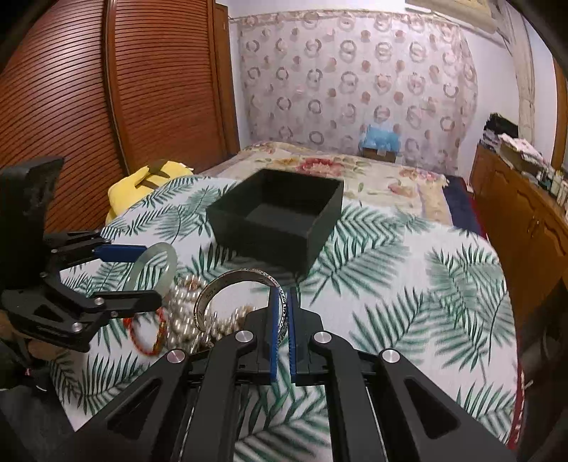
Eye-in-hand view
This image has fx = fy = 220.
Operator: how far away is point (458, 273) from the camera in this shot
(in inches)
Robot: Approximately 8.0 inches.
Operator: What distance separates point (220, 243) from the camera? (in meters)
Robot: Approximately 0.271 meters.
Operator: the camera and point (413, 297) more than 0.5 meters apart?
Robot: No.
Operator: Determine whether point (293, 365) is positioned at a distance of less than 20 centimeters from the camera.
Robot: Yes.
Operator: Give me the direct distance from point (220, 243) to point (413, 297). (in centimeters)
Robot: 23.5 centimeters or so.
